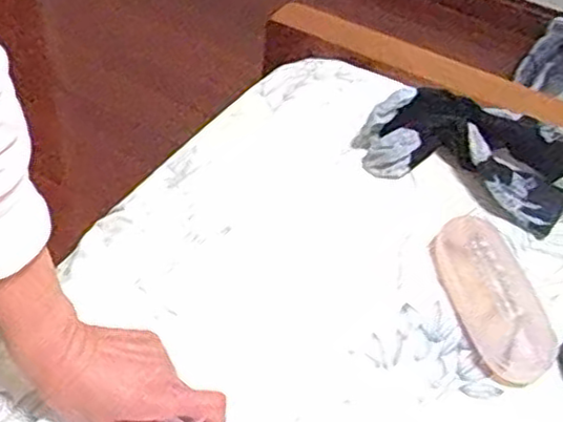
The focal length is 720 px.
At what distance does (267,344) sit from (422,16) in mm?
1909

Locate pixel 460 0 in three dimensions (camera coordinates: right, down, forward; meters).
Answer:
(0.537, -0.632, 2.175)

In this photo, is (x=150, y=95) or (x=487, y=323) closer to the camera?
(x=487, y=323)

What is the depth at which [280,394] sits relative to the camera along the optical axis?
1.781ft

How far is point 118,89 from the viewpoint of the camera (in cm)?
120.8

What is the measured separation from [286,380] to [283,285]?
96 millimetres

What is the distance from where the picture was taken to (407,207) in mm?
708

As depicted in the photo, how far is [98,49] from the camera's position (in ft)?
3.991

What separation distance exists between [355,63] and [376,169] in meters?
0.221

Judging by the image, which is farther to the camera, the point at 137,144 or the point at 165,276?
the point at 137,144

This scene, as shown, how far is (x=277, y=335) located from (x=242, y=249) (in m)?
0.094

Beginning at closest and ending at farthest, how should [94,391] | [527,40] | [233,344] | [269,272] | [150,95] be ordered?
[94,391], [233,344], [269,272], [150,95], [527,40]

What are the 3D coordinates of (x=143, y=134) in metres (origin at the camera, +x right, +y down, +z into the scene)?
(-0.232, -0.128, 1.198)

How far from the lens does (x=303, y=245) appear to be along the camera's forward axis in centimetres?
65.4

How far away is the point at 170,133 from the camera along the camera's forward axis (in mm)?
1176

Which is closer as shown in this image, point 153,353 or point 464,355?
point 153,353

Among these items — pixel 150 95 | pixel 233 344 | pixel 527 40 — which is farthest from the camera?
pixel 527 40

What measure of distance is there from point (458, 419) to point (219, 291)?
0.215 meters

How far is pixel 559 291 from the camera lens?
66.2 cm

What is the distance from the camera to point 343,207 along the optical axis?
2.319 feet

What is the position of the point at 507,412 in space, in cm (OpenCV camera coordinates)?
(17.6, 15.6, 56.4)

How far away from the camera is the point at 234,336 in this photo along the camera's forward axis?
1.891 feet

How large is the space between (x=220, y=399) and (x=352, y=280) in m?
0.194
